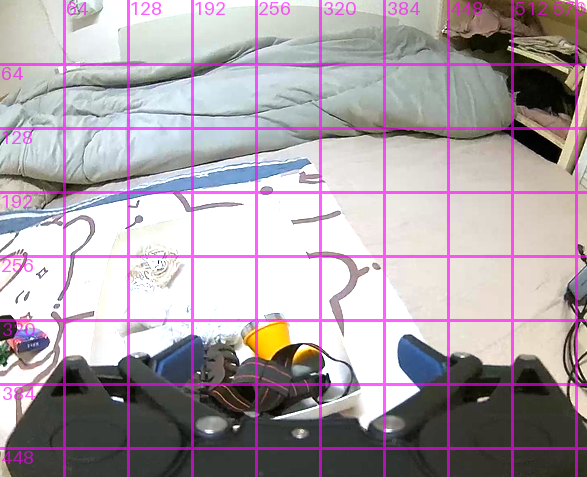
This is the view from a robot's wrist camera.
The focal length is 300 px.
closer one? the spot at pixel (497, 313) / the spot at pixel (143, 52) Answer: the spot at pixel (497, 313)
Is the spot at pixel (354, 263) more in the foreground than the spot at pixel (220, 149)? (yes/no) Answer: yes
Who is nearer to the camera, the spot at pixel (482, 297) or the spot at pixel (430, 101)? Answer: the spot at pixel (482, 297)
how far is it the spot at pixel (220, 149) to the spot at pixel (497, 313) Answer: around 674 mm
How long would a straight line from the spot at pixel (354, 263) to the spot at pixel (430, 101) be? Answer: around 695 mm
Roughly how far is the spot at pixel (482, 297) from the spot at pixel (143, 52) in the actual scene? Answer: around 1330 mm
